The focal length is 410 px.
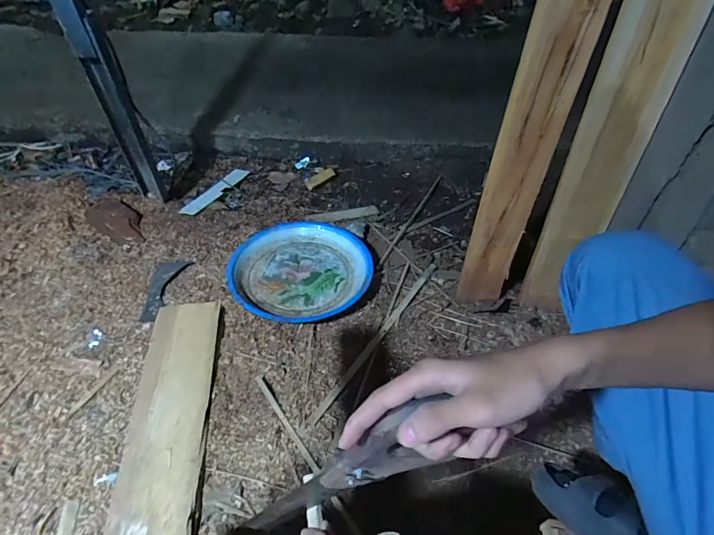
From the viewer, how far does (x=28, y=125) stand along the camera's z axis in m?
1.747

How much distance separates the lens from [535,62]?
0.697 metres

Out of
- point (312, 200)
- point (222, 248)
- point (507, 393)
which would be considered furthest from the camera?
point (312, 200)

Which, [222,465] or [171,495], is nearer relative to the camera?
[171,495]

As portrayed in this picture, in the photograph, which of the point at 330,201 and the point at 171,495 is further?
the point at 330,201

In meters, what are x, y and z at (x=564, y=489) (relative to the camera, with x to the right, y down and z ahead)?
(0.289, 0.310, 0.579)

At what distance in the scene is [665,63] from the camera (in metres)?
0.702

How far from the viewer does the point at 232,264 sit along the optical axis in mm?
1136

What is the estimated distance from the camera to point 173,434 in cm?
42.8

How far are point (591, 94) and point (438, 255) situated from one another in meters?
0.589

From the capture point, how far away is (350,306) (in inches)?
42.31

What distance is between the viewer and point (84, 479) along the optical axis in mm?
801

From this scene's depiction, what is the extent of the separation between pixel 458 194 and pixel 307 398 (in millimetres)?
932

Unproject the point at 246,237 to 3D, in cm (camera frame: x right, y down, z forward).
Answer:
(-34.9, -9.4, 128.1)

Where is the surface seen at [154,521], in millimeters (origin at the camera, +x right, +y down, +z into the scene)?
(-190, 237, 378)

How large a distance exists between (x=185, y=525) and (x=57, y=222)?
4.191ft

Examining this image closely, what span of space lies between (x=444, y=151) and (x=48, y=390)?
1381 millimetres

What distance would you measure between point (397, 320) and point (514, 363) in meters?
0.776

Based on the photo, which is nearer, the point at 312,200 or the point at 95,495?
the point at 95,495

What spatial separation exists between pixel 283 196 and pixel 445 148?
0.618 meters

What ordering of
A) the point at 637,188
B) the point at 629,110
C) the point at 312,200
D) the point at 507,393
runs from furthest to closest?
the point at 312,200, the point at 637,188, the point at 629,110, the point at 507,393

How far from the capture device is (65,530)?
0.394 metres

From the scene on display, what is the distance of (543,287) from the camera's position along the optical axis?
40.70 inches
